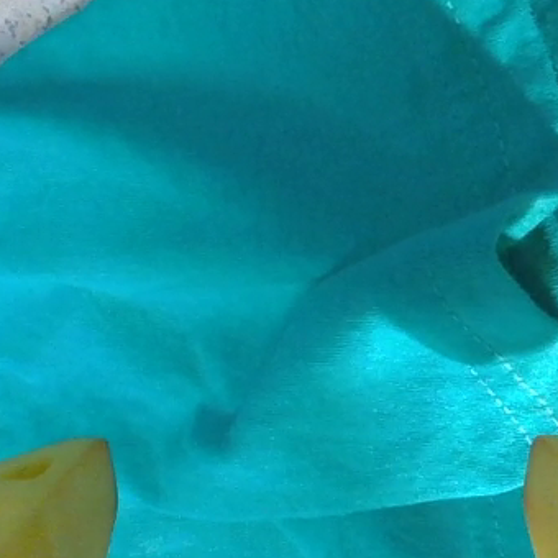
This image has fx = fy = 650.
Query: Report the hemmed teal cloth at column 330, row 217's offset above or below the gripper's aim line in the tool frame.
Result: up by 21 mm
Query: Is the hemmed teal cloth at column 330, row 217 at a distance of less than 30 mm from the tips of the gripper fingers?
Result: nope
